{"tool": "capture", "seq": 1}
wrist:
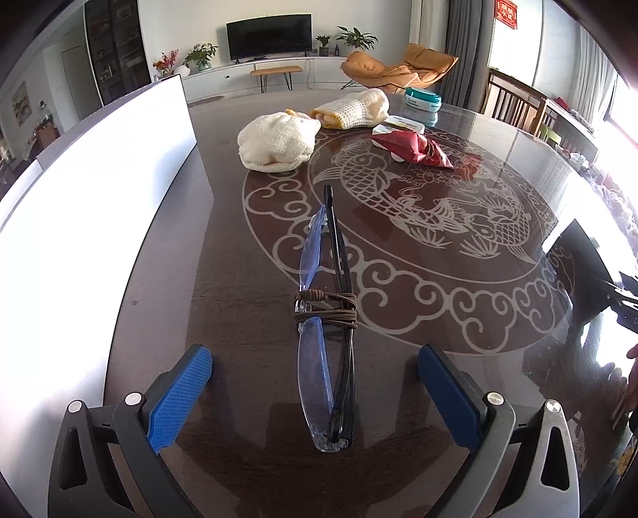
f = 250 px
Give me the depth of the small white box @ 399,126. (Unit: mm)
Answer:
Around 241mm.
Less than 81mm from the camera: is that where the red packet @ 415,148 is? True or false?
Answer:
False.
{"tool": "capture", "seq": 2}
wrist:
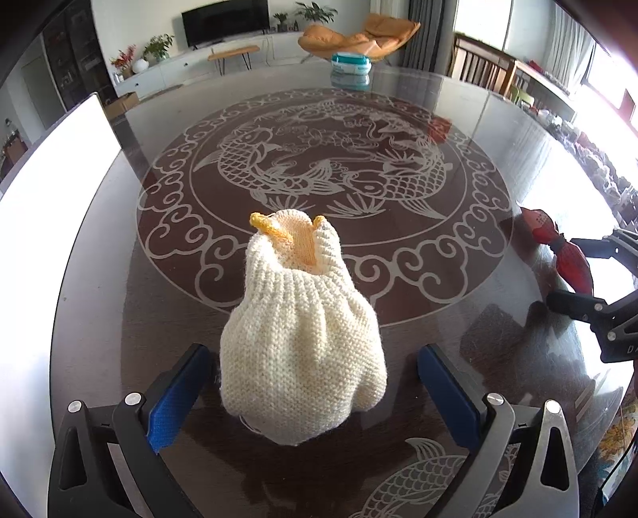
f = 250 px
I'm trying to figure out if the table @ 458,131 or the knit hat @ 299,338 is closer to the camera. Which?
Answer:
The knit hat.
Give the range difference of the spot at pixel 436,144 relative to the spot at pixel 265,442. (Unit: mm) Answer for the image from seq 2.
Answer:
Around 113mm.
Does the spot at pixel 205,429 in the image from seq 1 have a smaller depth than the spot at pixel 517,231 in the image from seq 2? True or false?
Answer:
True.
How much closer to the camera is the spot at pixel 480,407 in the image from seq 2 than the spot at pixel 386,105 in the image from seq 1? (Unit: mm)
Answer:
201mm.
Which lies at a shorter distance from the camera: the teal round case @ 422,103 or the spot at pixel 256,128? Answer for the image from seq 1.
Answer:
The spot at pixel 256,128.
